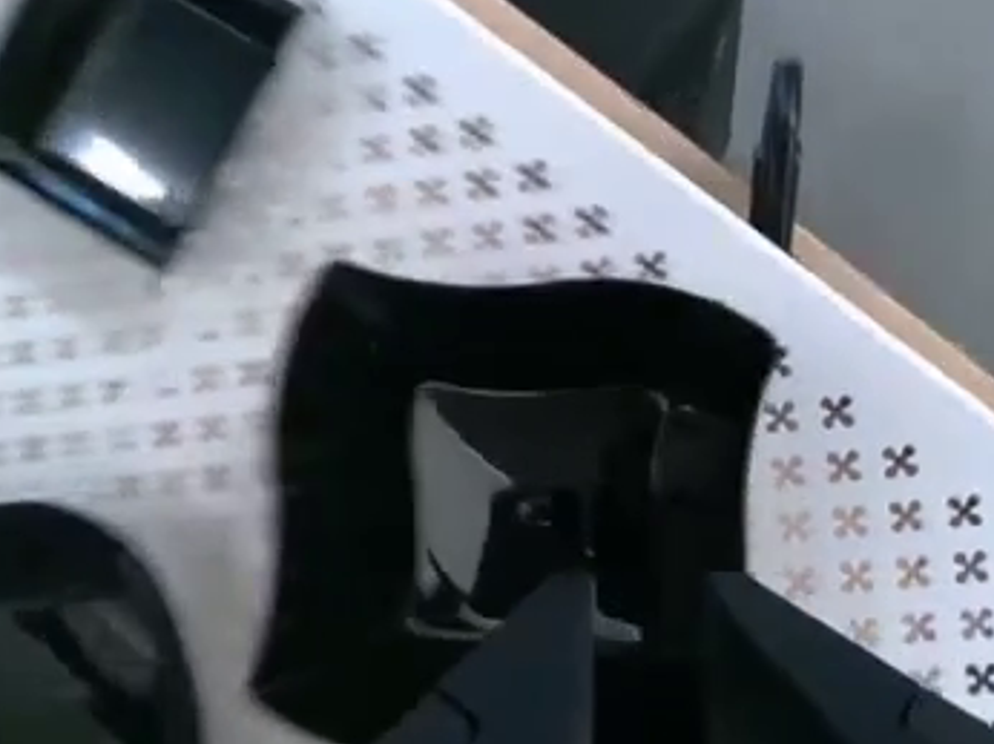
| the wavy plate at pixel 495,521 left/right of gripper | Left. |
| camera range to the wavy plate at pixel 495,521 | 164 millimetres. |
